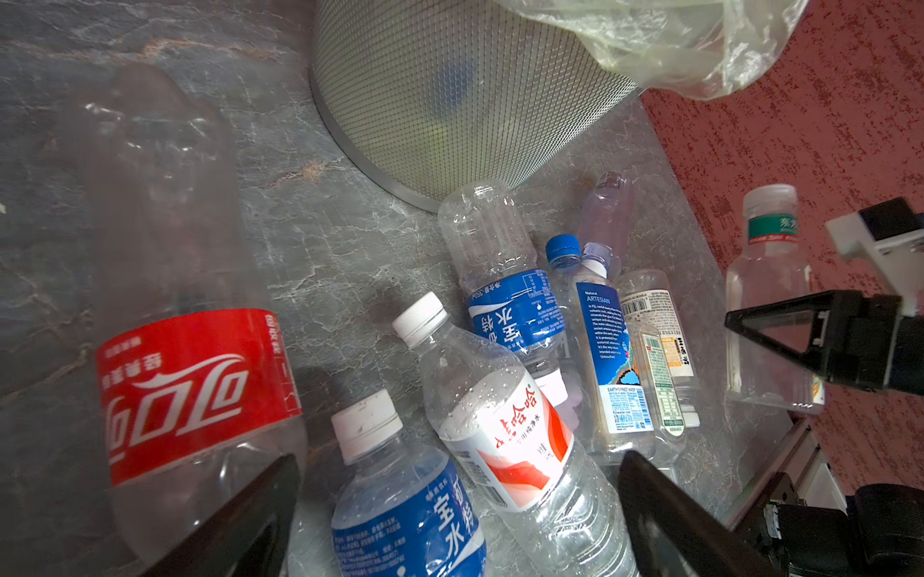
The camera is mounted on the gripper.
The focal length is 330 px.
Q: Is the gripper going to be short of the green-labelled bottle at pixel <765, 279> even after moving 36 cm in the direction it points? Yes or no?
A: no
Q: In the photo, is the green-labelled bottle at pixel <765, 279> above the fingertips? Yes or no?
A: yes
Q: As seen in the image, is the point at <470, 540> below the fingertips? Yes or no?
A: yes
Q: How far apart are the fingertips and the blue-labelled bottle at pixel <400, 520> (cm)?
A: roughly 6.1 cm
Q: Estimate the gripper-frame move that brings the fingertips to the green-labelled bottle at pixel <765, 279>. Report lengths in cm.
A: right 29.8 cm; down 4.6 cm; forward 21.6 cm
